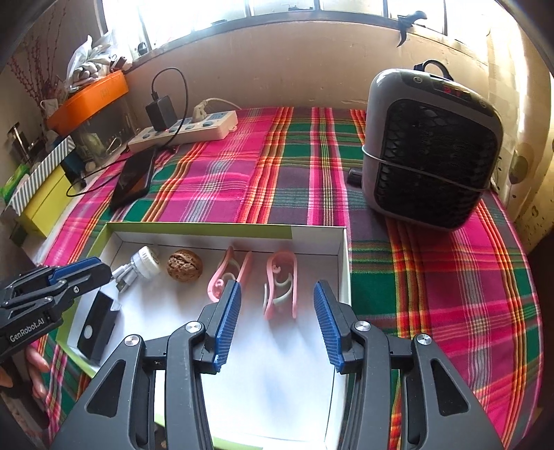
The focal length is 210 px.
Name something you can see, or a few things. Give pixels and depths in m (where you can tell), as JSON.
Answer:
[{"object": "grey heater", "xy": [429, 149], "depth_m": 0.113}, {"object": "phone", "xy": [133, 178], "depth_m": 0.278}, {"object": "orange box", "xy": [88, 100]}, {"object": "power strip", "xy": [183, 129], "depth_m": 0.331}, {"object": "white USB cable", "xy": [126, 275]}, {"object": "walnut", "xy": [184, 264], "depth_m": 0.152}]

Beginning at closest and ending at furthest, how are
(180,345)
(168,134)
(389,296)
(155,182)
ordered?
(180,345)
(389,296)
(155,182)
(168,134)

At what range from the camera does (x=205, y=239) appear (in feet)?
0.56

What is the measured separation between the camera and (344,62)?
308mm

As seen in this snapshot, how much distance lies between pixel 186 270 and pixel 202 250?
0.04 meters

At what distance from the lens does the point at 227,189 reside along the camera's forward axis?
0.24 metres

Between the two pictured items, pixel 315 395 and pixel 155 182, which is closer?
pixel 315 395

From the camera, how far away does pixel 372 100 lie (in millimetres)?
122

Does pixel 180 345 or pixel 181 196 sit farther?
pixel 181 196

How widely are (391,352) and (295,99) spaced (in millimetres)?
473

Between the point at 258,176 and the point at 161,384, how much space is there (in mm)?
233

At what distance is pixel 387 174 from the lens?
145mm

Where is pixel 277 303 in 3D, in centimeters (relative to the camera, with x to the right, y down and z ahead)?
(0.2, 5.1, 14.7)

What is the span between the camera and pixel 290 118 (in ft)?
1.15

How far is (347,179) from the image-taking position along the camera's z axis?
0.22 meters

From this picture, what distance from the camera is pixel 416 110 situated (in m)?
0.10

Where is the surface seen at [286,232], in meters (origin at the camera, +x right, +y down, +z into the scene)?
(0.008, 0.000, 0.151)

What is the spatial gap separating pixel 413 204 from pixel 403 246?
38mm
